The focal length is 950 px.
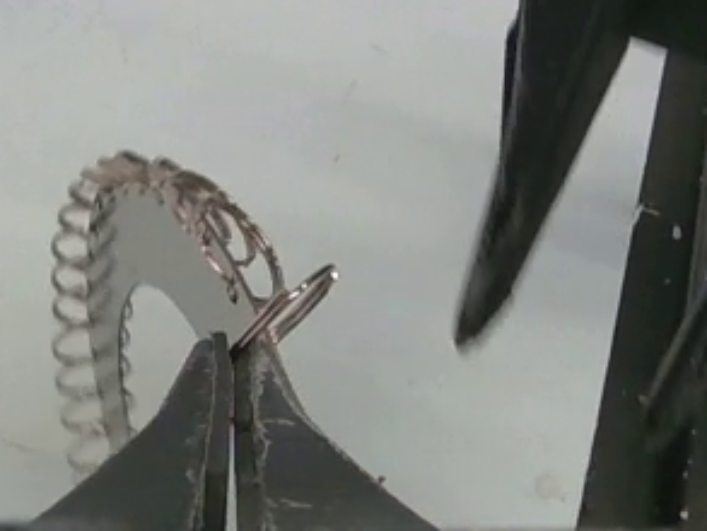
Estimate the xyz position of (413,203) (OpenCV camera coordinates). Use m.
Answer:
(0.031, -0.033, 0.515)

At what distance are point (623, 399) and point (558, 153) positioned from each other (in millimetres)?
337

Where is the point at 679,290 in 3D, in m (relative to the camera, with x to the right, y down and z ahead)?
(0.173, 0.013, 0.528)

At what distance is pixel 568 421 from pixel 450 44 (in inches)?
10.78

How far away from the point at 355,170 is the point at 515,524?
0.684 ft

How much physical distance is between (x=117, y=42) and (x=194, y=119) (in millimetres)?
79

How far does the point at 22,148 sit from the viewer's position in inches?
18.80

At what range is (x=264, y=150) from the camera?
516mm

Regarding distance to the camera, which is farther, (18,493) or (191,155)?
(191,155)

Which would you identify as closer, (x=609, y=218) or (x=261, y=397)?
(x=261, y=397)

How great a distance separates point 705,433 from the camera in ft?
1.501

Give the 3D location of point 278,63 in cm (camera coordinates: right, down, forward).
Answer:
(-4.6, -12.2, 56.7)

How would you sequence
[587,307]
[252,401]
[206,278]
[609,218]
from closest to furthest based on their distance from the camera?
[252,401] < [206,278] < [587,307] < [609,218]

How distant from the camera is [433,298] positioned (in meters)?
0.477

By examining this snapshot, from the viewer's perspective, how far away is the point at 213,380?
12.2 centimetres

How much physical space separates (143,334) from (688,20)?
11.53 inches

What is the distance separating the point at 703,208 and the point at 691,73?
0.442 ft

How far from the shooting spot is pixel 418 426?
0.427 metres

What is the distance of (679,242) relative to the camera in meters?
0.553

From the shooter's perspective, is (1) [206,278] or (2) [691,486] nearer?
(1) [206,278]

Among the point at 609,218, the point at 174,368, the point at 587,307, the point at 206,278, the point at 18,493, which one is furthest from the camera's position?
the point at 609,218

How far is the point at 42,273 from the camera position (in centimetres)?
43.1

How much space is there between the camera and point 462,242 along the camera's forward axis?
508mm
